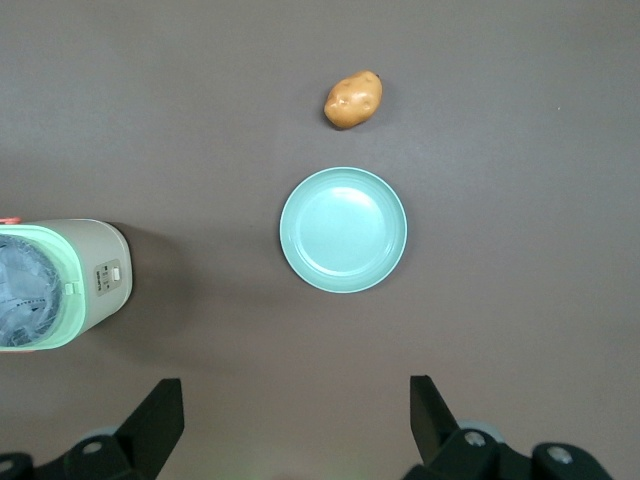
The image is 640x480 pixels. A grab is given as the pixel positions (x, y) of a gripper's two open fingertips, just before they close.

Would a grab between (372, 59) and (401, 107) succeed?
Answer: No

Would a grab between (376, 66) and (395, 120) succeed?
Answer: No

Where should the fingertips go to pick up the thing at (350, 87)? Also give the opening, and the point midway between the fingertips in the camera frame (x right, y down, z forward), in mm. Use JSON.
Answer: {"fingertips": [[341, 76], [365, 128]], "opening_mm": 85, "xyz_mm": [44, -208, 578]}

